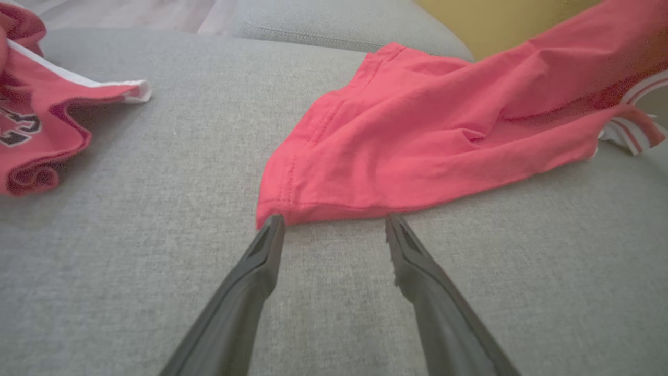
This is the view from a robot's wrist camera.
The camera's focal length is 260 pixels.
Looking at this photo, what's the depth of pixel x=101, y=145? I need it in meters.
0.146

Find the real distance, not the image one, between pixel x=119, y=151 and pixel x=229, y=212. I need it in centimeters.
8.0

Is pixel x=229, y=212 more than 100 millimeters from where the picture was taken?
Yes.

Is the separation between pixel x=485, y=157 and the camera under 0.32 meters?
Yes.

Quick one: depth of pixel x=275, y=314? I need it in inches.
4.3

